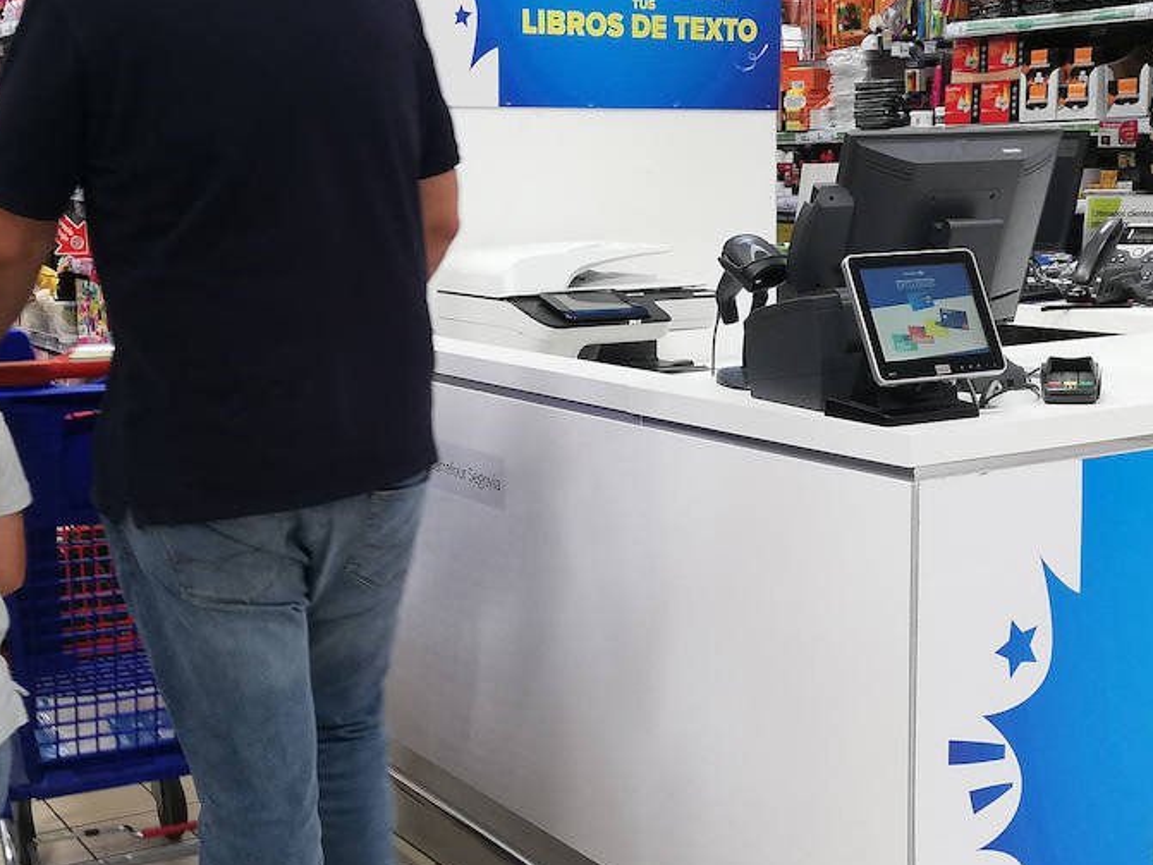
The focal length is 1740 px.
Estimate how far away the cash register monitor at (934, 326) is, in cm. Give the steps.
Edges: (846, 259), (1004, 369)
Real span ≈ 25.5 cm
Span in pixels = √((1004 - 846)² + (369 - 259)²) = 193 px
Distance from the camera = focal length · real span / span in pixels = 1740 · 25.5 / 193 = 229.9 cm
